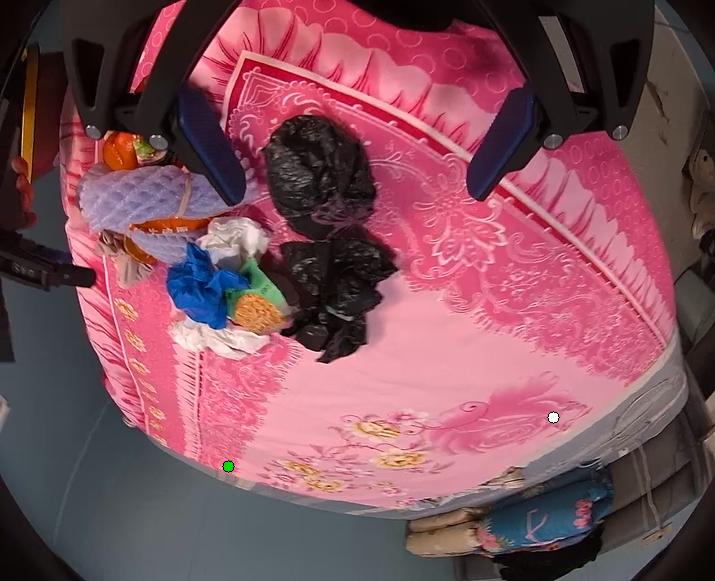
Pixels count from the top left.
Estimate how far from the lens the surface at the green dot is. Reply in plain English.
It's 0.638 m away.
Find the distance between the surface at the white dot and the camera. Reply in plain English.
0.385 m or so.
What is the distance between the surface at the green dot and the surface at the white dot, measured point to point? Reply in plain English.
Looks like 0.888 m.
